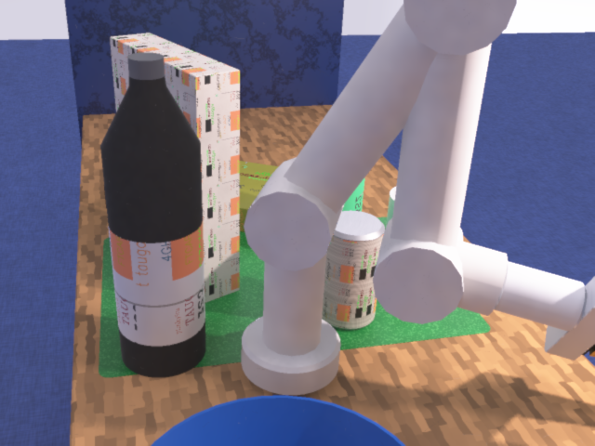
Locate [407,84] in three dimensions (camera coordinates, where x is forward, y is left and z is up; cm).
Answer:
(50.4, -8.4, 10.6)

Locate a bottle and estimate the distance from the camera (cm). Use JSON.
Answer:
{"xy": [155, 225], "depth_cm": 58.3}

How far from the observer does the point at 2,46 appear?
4478 millimetres

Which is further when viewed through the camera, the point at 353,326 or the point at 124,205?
the point at 353,326

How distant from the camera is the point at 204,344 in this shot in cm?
68.9

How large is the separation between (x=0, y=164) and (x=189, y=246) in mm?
2409

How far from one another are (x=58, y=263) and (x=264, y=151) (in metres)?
1.125

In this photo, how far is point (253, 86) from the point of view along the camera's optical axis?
55.99 inches

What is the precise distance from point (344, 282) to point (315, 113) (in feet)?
2.545

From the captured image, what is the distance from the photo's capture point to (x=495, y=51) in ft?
16.438

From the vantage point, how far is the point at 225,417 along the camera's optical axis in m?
0.568

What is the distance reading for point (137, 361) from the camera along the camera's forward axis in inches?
25.91

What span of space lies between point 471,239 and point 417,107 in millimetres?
1892

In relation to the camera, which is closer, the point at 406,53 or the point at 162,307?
the point at 406,53

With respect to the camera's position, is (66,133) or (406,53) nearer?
(406,53)

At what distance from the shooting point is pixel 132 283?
0.614m

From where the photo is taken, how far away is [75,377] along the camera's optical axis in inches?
25.88

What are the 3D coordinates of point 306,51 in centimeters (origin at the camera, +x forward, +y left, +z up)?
(141.7, -1.9, 36.8)
